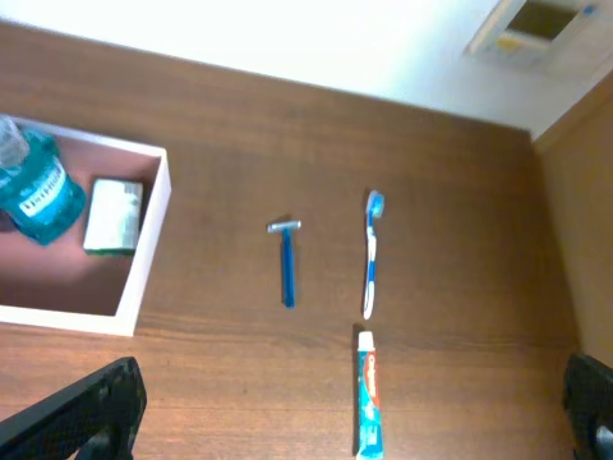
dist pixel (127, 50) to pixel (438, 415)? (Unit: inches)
Approximately 26.6 in.

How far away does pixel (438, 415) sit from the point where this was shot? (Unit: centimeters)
Approximately 51.4 cm.

